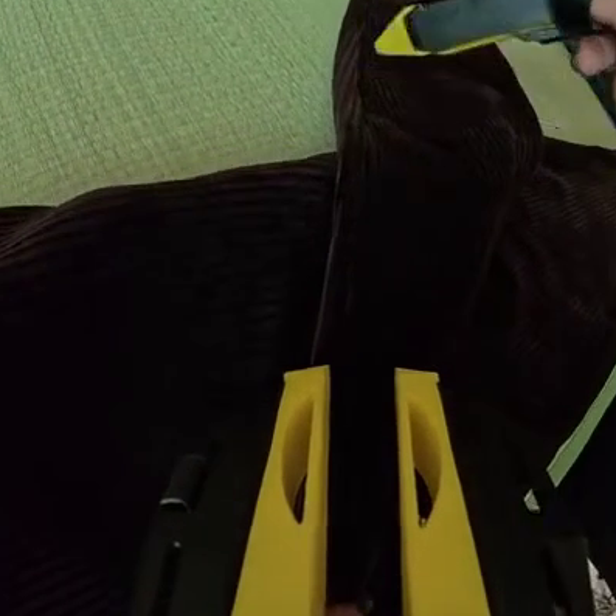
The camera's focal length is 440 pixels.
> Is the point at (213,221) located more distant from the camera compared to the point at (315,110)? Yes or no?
no
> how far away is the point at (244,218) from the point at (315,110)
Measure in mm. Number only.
208
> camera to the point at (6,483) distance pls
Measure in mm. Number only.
194
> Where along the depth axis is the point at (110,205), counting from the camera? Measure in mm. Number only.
222
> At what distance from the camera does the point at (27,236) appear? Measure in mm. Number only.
213
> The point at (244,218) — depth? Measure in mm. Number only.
250
